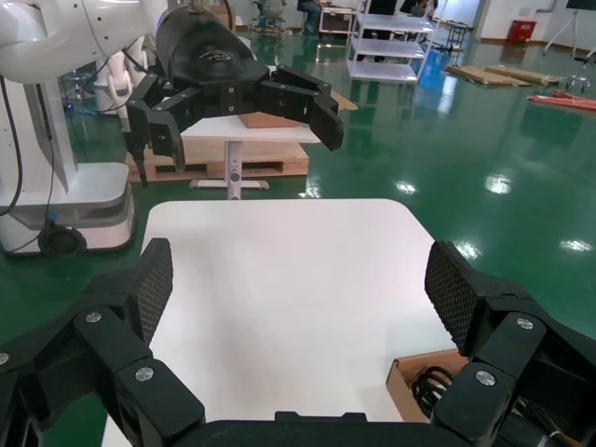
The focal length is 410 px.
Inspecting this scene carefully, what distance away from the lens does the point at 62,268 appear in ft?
5.421

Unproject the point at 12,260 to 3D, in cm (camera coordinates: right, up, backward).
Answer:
(-123.6, -15.9, -168.0)

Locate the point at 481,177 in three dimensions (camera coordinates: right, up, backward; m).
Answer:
(1.175, 0.295, -2.662)

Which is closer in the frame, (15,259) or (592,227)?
(15,259)

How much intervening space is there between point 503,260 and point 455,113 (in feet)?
6.818

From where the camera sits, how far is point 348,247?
77.4cm

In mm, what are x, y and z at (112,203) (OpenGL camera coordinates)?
(-743, 80, -1582)

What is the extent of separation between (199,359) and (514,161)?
2899 millimetres

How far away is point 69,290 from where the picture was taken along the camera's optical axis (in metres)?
1.550

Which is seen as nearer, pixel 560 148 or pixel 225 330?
pixel 225 330

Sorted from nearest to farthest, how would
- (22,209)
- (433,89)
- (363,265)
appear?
1. (363,265)
2. (22,209)
3. (433,89)

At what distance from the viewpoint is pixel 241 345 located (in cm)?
57.6

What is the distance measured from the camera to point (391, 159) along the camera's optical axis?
2.822m

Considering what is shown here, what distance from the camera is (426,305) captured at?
653 mm

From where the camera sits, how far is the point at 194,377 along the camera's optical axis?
529 mm

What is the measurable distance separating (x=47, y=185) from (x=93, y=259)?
406 millimetres

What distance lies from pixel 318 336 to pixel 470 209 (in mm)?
2000

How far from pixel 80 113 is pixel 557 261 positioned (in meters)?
3.555

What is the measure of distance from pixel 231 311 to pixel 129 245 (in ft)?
4.384

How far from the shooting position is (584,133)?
3.349 meters

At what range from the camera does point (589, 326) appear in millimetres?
1635

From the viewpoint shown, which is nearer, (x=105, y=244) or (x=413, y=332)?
(x=413, y=332)

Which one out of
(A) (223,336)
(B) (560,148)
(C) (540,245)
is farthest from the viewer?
(B) (560,148)
